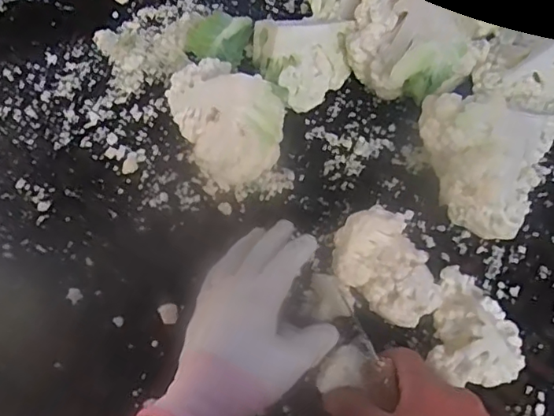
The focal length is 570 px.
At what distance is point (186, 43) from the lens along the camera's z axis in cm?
62.4

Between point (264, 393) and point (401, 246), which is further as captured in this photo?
point (401, 246)

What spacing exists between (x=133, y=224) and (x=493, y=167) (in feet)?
1.017

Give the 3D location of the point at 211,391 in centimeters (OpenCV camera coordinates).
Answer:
(-4.2, 11.6, 35.8)

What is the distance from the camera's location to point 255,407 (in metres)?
0.357

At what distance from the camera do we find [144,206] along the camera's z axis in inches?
20.59

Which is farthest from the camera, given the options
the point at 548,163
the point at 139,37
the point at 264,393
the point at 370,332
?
the point at 139,37

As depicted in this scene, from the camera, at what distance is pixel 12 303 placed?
1.583 ft

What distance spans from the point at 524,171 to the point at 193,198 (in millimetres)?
288

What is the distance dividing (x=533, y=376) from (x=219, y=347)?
24.0cm

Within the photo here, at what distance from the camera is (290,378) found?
362 millimetres

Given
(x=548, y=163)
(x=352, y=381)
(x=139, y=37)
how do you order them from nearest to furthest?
(x=352, y=381) → (x=548, y=163) → (x=139, y=37)

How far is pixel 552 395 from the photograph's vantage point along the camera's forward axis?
41.7cm

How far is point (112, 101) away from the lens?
60.0cm

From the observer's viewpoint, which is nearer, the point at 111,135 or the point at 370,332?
the point at 370,332

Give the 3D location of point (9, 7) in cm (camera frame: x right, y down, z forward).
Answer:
(-33.4, -25.0, 70.5)

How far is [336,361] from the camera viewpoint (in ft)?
1.314

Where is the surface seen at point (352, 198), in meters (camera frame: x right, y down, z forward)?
(0.068, -0.009, 0.511)

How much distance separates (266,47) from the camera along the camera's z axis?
537mm

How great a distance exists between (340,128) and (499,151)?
0.168 metres

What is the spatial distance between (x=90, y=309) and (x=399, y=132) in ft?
1.067

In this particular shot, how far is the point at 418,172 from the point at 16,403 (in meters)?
0.389

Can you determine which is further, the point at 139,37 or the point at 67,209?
the point at 139,37
